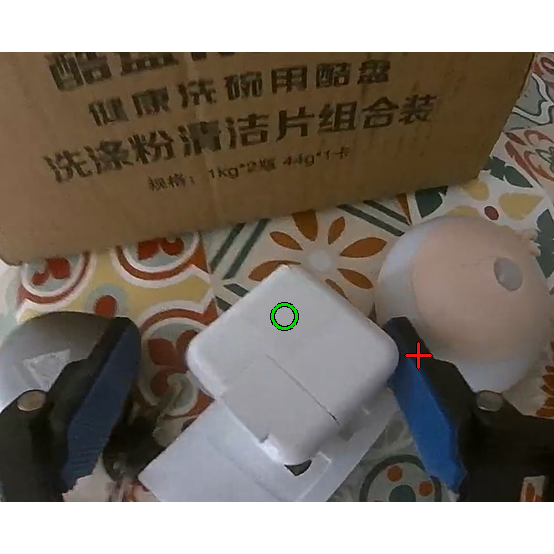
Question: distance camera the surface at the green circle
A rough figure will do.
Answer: 10cm

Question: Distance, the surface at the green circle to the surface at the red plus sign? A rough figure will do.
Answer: 4cm

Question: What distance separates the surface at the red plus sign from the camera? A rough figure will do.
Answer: 10cm

